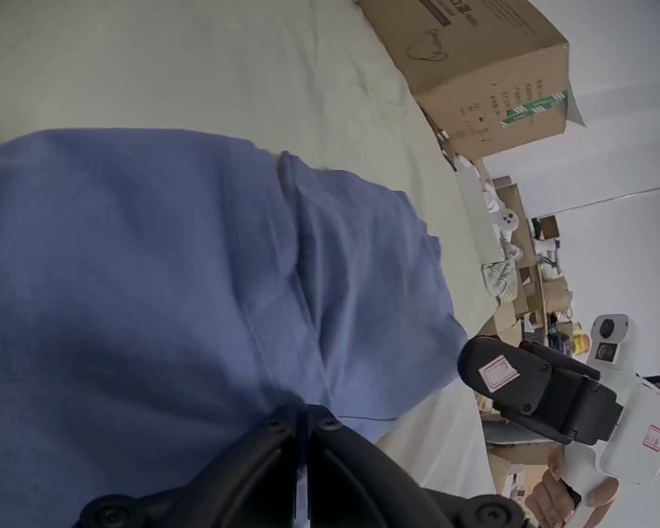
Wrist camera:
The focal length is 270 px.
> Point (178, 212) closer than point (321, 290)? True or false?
True
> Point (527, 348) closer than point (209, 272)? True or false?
False
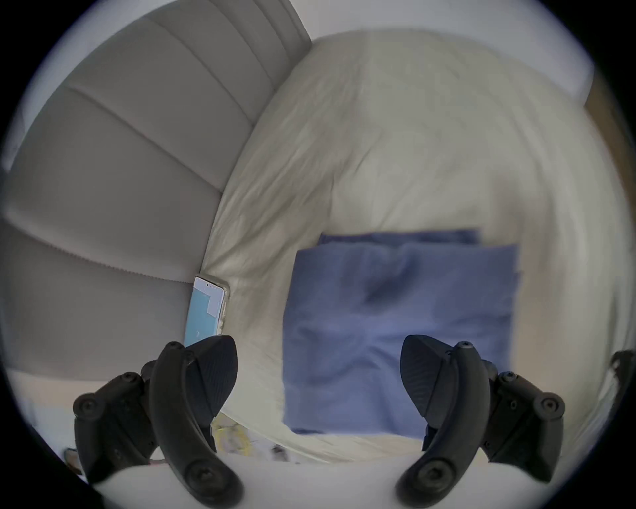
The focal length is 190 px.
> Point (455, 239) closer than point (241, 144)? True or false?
True
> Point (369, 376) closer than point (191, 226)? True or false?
True
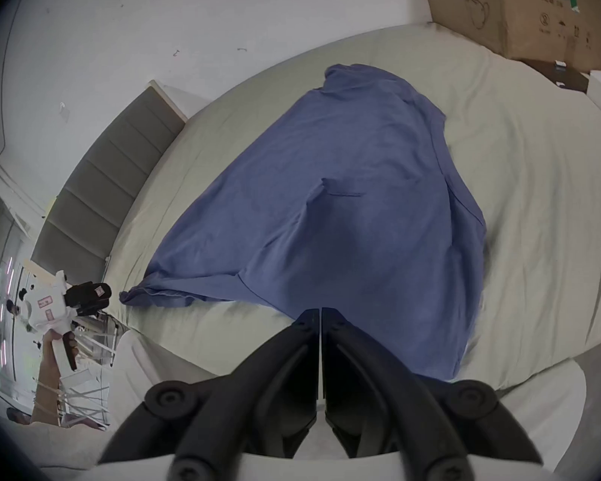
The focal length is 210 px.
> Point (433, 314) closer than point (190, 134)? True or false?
True
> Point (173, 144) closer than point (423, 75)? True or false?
False
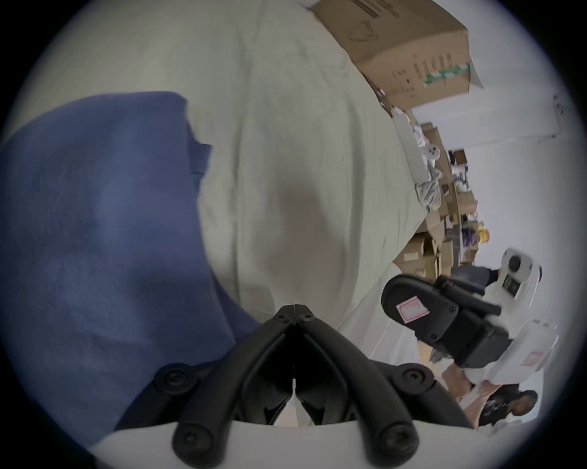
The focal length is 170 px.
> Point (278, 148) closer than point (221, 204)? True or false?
False
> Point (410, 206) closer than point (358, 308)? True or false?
False
